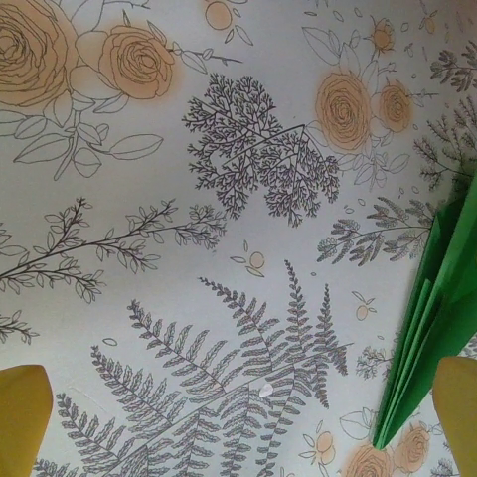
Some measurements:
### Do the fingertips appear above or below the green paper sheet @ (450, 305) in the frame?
Below

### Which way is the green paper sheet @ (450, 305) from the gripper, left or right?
Right

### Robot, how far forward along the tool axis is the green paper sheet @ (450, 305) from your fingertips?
13 cm

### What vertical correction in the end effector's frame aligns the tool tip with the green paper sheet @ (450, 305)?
7 cm down

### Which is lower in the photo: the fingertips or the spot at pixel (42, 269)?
The fingertips

